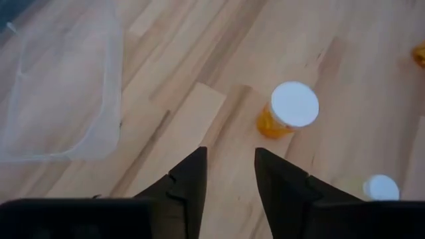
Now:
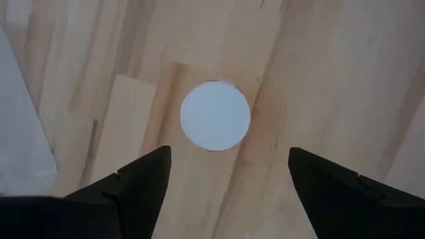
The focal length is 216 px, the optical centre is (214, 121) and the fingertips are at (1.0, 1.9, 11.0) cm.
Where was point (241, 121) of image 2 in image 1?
[313, 111]
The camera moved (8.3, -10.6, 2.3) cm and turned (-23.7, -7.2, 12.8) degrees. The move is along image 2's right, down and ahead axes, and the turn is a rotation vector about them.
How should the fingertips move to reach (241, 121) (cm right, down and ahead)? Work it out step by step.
Same point in image 1: (313, 111)
Lens distortion: small
Corrected for the turn = (313, 111) rotated by (23.7, 7.2, -12.8) degrees = (349, -22)
Disparity in y = -22 - 121 = -143 px
Pixels from centre = -22 - 121 = -143 px
Depth = (focal length * move down - pixels from centre * move ahead) / disparity = (216 * (-10.6) - (-143) * 2.3) / (-143) = (-2289.6 - (-328.9)) / (-143) = -1960.7 / (-143) = 13.7 cm
Right of the camera = (x - centre x) * depth / focal length = (241 - 214) * 13.7 / 216 = 1.7 cm
Down from the camera = (y - centre y) * depth / focal length = (121 - 121) * 13.7 / 216 = 0.0 cm
Offset = (right, down, depth) - fingertips = (1.7, 0.0, 13.7) - (1.0, 1.9, 11.0) = (0.7, -1.9, 2.7) cm
Is that point where the fingertips would close? no
